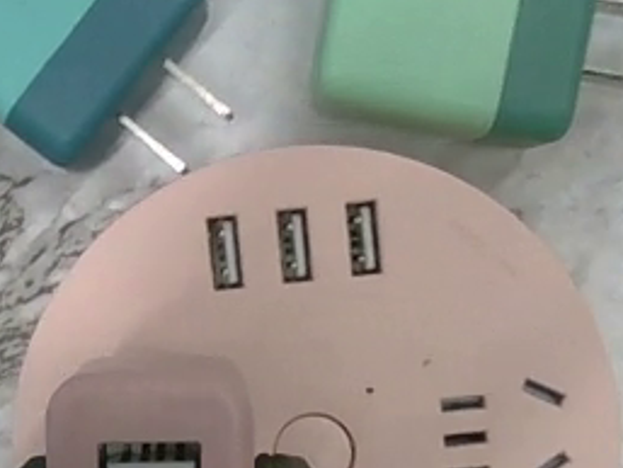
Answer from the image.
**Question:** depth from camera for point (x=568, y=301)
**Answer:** 18.7 cm

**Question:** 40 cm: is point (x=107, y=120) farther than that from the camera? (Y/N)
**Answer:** N

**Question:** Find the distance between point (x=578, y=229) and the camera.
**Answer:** 21.6 cm

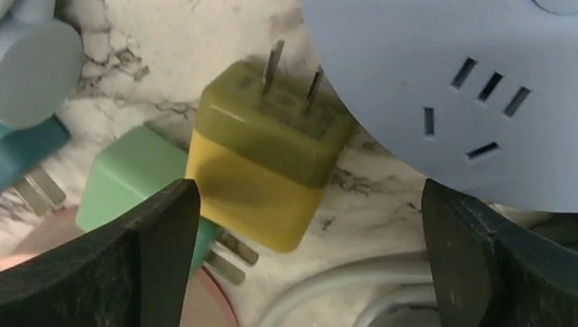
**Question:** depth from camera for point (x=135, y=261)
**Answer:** 10.4 cm

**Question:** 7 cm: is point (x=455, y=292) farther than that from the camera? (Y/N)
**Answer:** Y

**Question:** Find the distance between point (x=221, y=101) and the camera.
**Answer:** 14.1 cm

